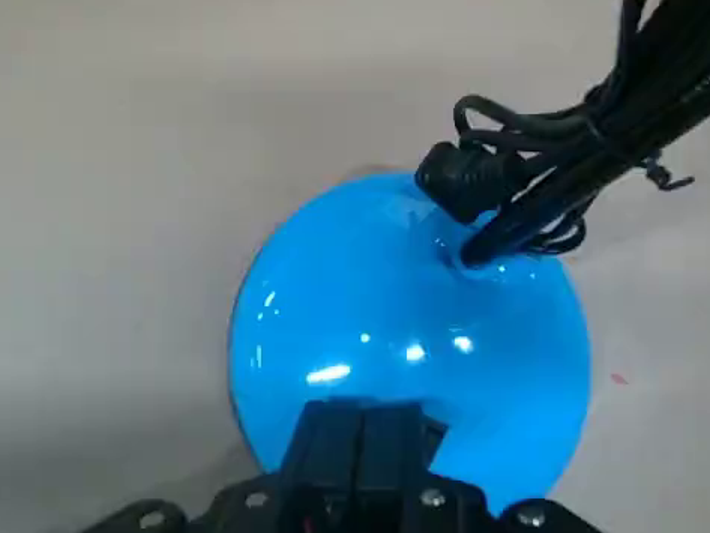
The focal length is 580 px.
**Check: the spot at pixel (581, 266) nearer than 60 cm to camera?**
yes

**Can you see whether the spot at pixel (701, 209) or the spot at pixel (261, 514) is farther from the camera?**
the spot at pixel (701, 209)

**how far away is the spot at pixel (83, 93) from the camera in this shot
Give it in cm.**
22.6 cm

**Tell me the distance from the camera to the spot at pixel (524, 433). Give it in cm.**
21.5 cm

**Find the distance between the spot at pixel (709, 409) and the camera. Give it in cm.**
24.6 cm

**Tell me the distance between the spot at pixel (524, 433) and the spot at pixel (701, 209). Give it in cm.**
15.3 cm

